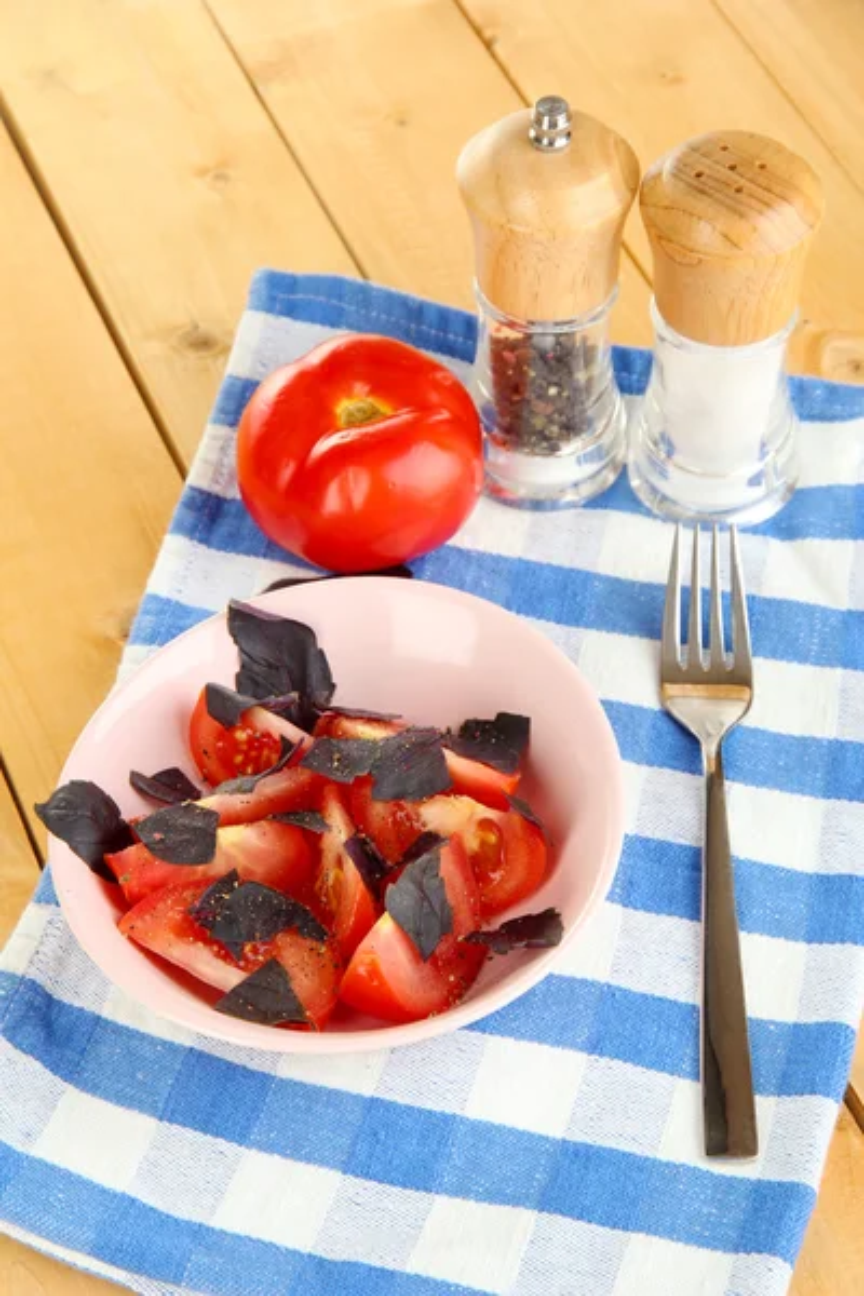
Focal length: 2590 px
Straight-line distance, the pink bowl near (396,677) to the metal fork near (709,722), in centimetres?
It comes to 9 cm.
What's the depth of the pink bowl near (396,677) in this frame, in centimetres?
Around 71 cm.
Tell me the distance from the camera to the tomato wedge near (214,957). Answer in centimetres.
Roughly 64 cm.
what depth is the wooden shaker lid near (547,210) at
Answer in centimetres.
About 70 cm.
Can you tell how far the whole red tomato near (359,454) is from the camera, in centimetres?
I'd estimate 73 cm.
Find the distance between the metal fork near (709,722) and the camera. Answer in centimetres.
That's 72 cm.
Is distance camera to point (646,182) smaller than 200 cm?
Yes
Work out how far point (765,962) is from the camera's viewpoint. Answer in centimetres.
It's about 68 cm away.
